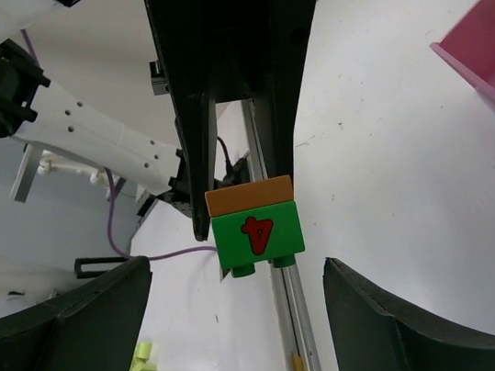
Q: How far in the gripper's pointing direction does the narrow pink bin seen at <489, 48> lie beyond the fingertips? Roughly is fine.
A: About 22 cm, forward only.
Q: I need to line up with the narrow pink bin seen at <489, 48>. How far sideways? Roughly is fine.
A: 21 cm right, roughly.
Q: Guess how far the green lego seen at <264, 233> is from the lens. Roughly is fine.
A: Looks like 13 cm.
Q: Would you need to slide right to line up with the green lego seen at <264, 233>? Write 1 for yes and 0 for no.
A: 1
